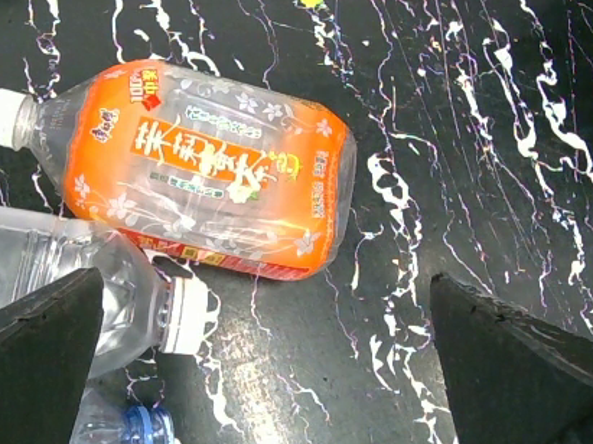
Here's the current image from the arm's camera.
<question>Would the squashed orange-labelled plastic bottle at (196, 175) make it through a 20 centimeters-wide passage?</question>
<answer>Yes.</answer>
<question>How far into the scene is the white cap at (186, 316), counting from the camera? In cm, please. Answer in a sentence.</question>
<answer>From the viewpoint of this photo, the white cap at (186, 316) is 28.6 centimeters away.</answer>
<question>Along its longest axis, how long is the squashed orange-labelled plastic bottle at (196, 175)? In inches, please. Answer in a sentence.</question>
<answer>Lengthwise, the squashed orange-labelled plastic bottle at (196, 175) comes in at around 7.5 inches.</answer>
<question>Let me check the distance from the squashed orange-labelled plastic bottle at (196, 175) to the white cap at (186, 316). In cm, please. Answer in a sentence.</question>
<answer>In the real scene, the squashed orange-labelled plastic bottle at (196, 175) and the white cap at (186, 316) are separated by 7.2 centimeters, point to point.</answer>
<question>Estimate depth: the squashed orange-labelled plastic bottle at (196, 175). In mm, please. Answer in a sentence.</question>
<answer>From where the picture was taken, the squashed orange-labelled plastic bottle at (196, 175) is about 289 millimeters away.</answer>
